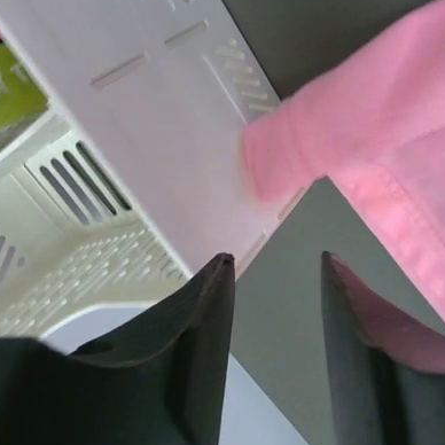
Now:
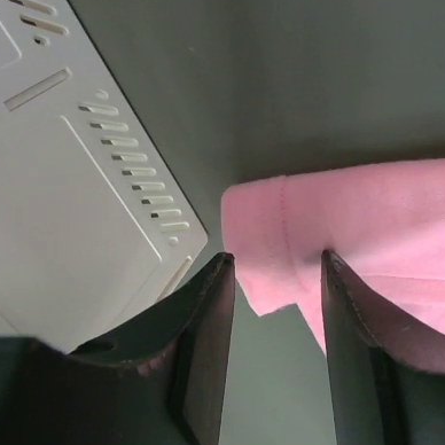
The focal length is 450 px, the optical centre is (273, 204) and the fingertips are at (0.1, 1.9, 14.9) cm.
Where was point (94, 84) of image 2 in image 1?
[226, 34]
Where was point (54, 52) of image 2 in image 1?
[196, 7]
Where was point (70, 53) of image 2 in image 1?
[207, 9]
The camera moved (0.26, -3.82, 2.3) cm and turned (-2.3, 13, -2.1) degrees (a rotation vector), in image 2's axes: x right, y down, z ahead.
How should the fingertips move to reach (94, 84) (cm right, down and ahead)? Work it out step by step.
In image 1: (226, 34)
Lens distortion: small
Corrected for the turn = (226, 34) rotated by (2.3, -13, 2.1) degrees = (124, 0)
Parallax in y = 0 - 84 = -84 px
Pixels from centre = 0 - 204 = -204 px
Depth = (focal length * move down - pixels from centre * move ahead) / parallax = (450 * (-3.82) - (-204) * 2.3) / (-84) = (-1719 - (-469.2)) / (-84) = -1249.8 / (-84) = 14.9 cm
Right of the camera = (x - centre x) * depth / focal length = (94 - 273) * 14.9 / 450 = -5.9 cm
Down from the camera = (y - centre y) * depth / focal length = (84 - 204) * 14.9 / 450 = -4.0 cm
Offset = (right, down, depth) - fingertips = (-5.9, -4.0, 14.9) - (0.1, 1.9, 14.9) = (-6.0, -5.9, 0.0) cm
If I closed now, would that point be between the fingertips? no
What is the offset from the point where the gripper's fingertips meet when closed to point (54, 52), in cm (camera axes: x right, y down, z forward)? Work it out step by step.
In image 1: (196, 7)
Lens distortion: small
Corrected for the turn = (196, 7) rotated by (2.3, -13, 2.1) degrees = (91, -34)
Parallax in y = -34 - 52 = -86 px
Pixels from centre = -34 - 204 = -238 px
Depth = (focal length * move down - pixels from centre * move ahead) / parallax = (450 * (-3.82) - (-238) * 2.3) / (-86) = (-1719 - (-547.4)) / (-86) = -1171.6 / (-86) = 13.6 cm
Right of the camera = (x - centre x) * depth / focal length = (54 - 273) * 13.6 / 450 = -6.6 cm
Down from the camera = (y - centre y) * depth / focal length = (52 - 204) * 13.6 / 450 = -4.6 cm
Offset = (right, down, depth) - fingertips = (-6.6, -4.6, 13.6) - (0.1, 1.9, 14.9) = (-6.7, -6.5, -1.3) cm
If I closed now, would that point be between the fingertips? no
